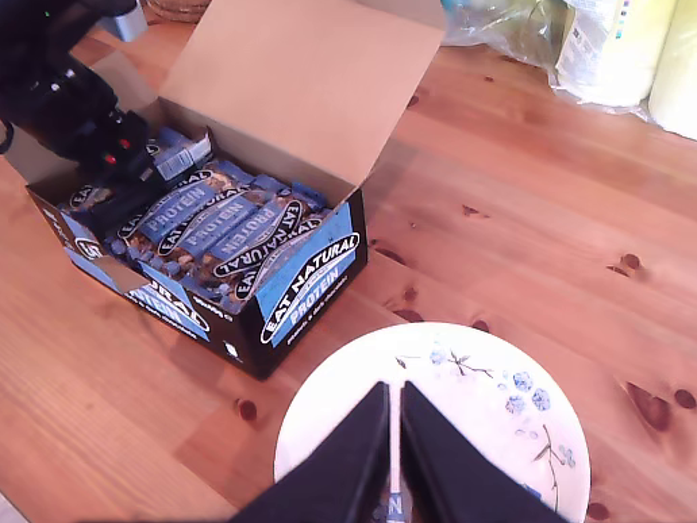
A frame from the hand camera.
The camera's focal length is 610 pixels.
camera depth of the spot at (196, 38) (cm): 57
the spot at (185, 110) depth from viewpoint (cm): 56
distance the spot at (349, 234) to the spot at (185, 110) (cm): 20
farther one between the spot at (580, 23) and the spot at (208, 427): spot at (580, 23)
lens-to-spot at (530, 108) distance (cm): 66
